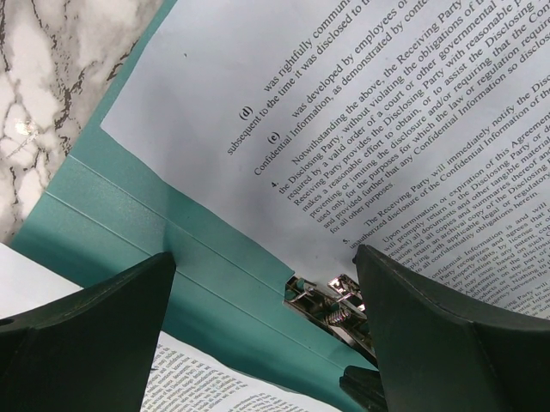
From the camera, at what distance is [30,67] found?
11.0 cm

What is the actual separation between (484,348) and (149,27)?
0.397 feet

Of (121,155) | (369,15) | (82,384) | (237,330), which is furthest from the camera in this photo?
(237,330)

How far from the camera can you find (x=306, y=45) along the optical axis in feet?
0.354

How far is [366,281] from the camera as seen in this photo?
13.3 centimetres

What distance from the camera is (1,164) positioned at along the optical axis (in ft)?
0.415

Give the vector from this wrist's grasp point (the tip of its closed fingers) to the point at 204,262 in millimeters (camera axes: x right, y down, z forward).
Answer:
(-26, 5, 3)

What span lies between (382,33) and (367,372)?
0.151 meters

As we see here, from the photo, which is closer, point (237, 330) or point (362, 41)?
point (362, 41)

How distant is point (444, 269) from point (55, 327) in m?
0.154

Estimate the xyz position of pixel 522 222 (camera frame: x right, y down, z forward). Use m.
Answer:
(0.108, 0.006, 0.147)

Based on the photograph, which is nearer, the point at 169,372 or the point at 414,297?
the point at 414,297

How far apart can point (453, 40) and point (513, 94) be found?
3.2 cm

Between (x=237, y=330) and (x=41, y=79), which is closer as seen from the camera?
(x=41, y=79)

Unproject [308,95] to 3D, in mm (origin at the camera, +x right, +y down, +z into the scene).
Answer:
(11, -39, 116)

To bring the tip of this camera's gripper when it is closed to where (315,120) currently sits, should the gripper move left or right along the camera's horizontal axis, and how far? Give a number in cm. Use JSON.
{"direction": "right", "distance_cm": 2.0}

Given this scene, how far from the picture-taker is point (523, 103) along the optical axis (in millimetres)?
120

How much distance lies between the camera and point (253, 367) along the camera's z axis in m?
0.189

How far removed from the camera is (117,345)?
97 millimetres

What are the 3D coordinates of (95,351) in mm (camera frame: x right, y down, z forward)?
(-47, 36, 86)

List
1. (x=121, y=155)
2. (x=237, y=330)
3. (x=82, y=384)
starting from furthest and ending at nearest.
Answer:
(x=237, y=330)
(x=121, y=155)
(x=82, y=384)

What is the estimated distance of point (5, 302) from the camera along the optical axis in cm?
16.0

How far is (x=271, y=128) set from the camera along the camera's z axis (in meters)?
0.121

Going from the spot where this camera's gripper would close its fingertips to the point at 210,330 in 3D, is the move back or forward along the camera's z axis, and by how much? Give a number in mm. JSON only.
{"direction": "forward", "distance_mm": 25}

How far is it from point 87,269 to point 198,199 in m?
0.066

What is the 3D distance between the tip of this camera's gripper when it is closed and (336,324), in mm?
56

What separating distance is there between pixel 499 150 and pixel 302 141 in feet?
0.253
